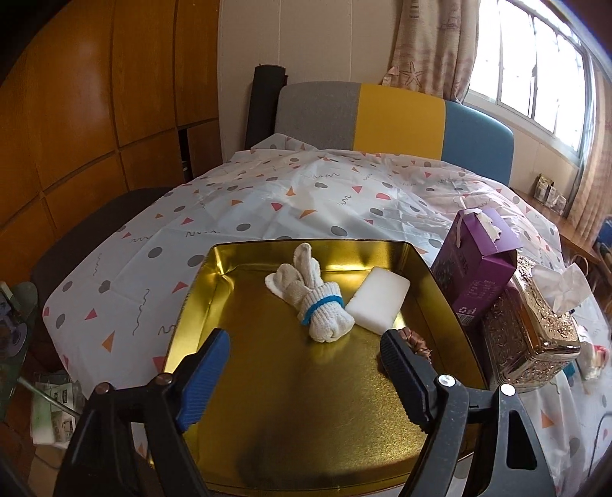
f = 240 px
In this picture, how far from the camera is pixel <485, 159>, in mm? 703
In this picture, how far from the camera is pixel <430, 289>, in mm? 256
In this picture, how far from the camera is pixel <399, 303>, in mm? 261
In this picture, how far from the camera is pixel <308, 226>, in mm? 413
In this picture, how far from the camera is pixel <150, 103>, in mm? 697
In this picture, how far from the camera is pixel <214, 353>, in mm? 91
